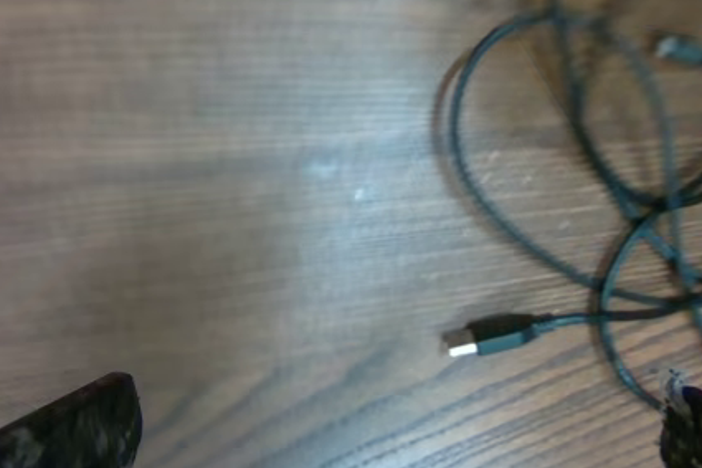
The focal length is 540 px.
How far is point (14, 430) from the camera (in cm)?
7.2
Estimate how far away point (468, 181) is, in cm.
24.8
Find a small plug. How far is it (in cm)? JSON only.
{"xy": [494, 334], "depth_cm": 24.8}
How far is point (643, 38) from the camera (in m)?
0.271
